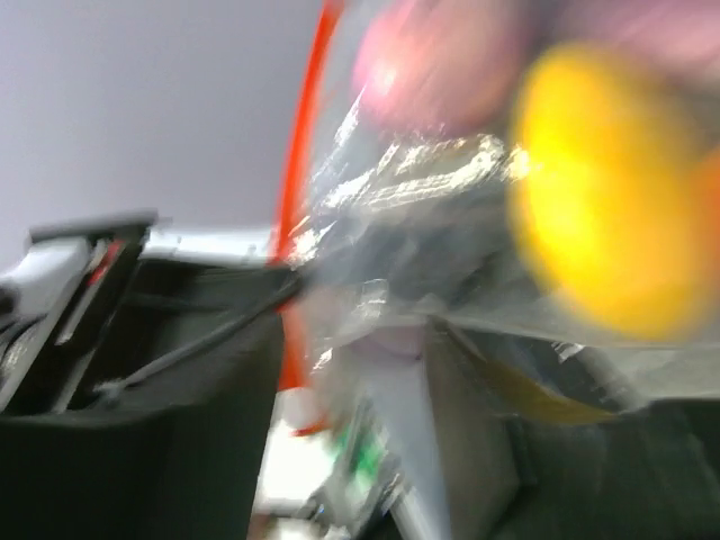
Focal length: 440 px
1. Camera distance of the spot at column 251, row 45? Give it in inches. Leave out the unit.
22.8
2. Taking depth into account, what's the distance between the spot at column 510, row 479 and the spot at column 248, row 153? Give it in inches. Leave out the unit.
27.0
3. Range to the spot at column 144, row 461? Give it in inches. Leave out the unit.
2.4
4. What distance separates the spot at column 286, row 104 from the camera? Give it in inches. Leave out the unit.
25.7
